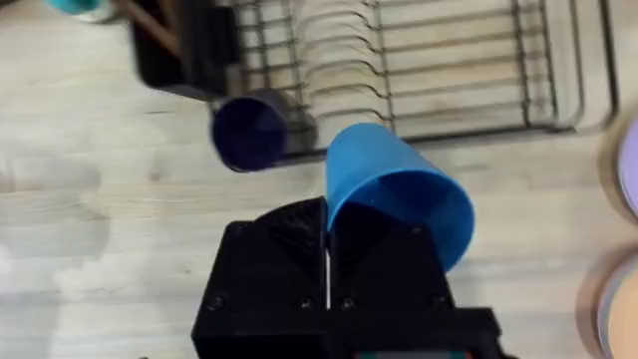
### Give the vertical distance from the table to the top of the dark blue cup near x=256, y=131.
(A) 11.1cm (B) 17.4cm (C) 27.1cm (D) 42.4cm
(A) 11.1cm

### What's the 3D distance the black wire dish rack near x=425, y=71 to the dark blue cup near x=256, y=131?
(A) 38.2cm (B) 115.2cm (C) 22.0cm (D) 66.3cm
(C) 22.0cm

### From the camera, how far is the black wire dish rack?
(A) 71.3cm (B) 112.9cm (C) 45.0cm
(C) 45.0cm

